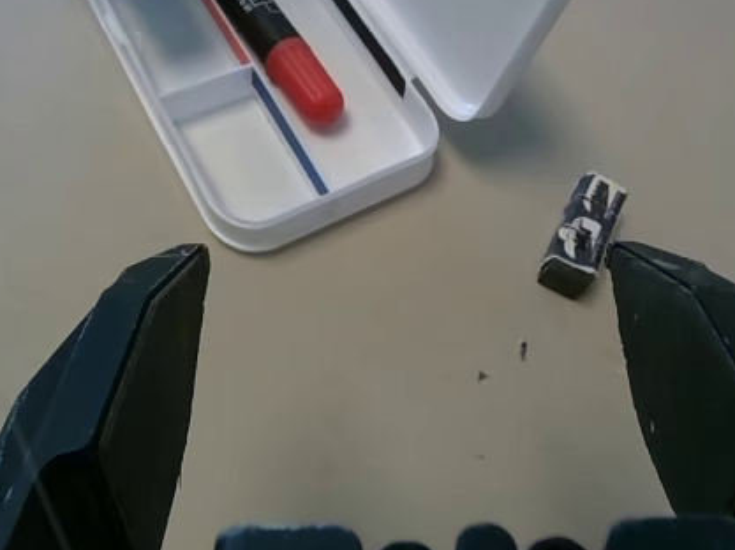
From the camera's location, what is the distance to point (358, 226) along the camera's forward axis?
0.24 meters

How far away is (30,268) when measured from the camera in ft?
0.70

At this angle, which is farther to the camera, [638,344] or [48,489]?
[638,344]

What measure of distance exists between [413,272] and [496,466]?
0.214 feet

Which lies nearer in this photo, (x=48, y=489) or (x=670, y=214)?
(x=48, y=489)

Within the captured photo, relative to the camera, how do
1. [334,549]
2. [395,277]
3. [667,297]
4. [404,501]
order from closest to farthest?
[334,549]
[667,297]
[404,501]
[395,277]

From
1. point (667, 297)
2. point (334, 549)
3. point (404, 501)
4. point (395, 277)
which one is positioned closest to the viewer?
point (334, 549)

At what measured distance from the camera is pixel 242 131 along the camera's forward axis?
242mm

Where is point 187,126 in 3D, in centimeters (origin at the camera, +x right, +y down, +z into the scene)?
(-6.3, -5.2, 24.0)

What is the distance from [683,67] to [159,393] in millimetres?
267

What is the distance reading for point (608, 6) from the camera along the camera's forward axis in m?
0.29

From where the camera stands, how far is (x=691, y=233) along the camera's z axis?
0.25 m

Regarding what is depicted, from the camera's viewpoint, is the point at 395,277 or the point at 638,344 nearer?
the point at 638,344

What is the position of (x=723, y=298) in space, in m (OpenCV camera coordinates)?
(0.048, 0.003, 0.094)

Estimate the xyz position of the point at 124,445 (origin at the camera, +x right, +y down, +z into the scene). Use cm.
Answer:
(-2.9, 2.0, 8.4)

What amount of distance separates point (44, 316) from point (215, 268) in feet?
0.17

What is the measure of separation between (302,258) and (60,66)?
0.12 m

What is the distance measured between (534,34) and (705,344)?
135mm

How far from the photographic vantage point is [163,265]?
0.354ft

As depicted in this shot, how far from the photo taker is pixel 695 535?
6.3 centimetres

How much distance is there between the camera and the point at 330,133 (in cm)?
24.6

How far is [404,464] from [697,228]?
138 millimetres

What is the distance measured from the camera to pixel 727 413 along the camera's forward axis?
8.5 centimetres
